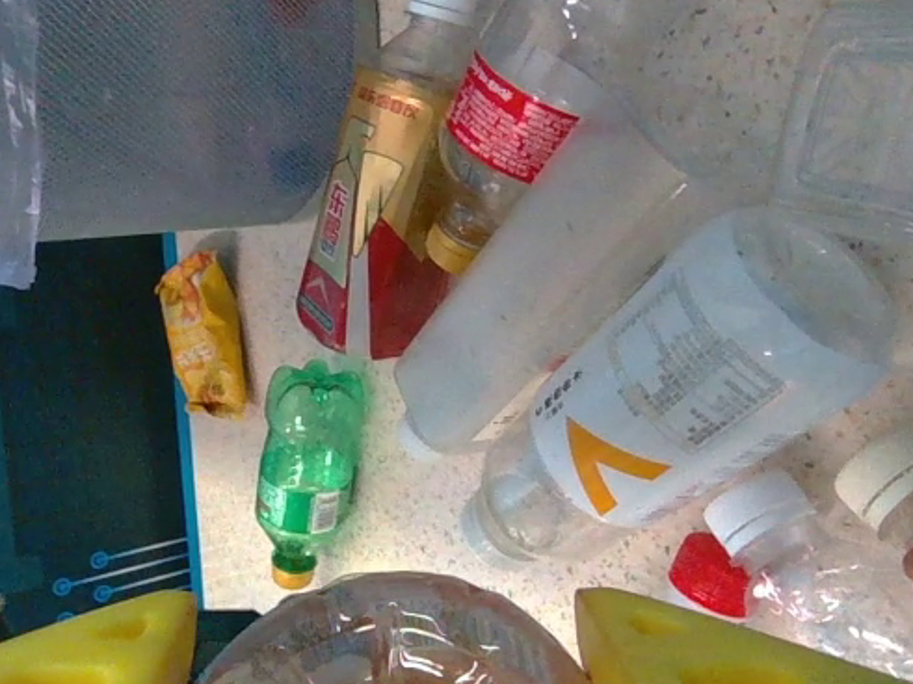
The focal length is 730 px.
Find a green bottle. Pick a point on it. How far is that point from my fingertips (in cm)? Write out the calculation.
Where the fingertips would meet: pixel (389, 625), depth ≈ 9.3 cm
Green bottle: pixel (307, 469), depth ≈ 45.5 cm
Ahead = object depth - fingertip depth = 45.5 - 9.3 = 36.2 cm
Right of the fingertips ≈ -4.5 cm
Down from the fingertips ≈ 3.7 cm
Distance = √(ahead² + right² + down²) = √(36.2² + (-4.5)² + 3.7²) = 36.7 cm
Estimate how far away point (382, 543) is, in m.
0.472
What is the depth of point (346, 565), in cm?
51.1
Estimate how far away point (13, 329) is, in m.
0.708
